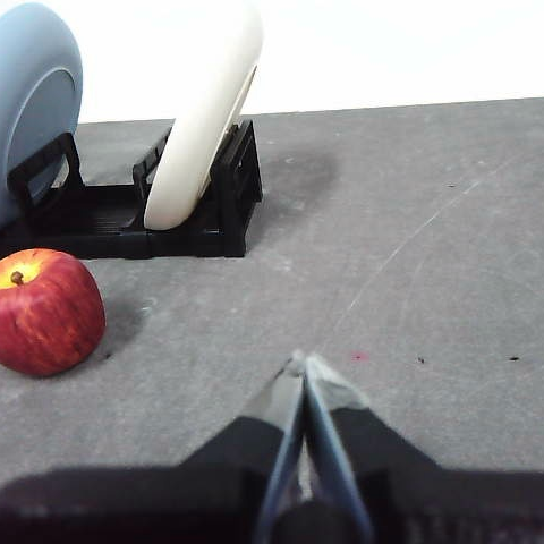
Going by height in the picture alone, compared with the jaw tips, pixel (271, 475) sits lower.
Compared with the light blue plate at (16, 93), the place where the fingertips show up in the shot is lower.
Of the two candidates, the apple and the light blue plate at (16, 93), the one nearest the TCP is the apple.
